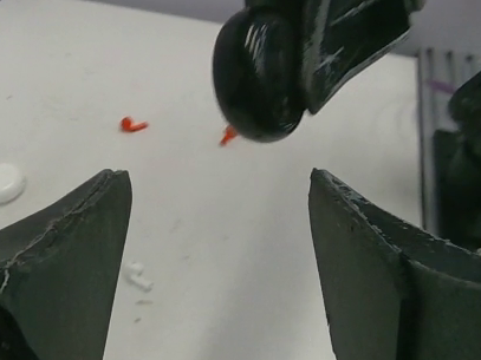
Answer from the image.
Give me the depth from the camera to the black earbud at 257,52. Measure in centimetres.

Roughly 15.0 cm from the viewpoint.

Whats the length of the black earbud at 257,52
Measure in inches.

Estimated 1.8 in.

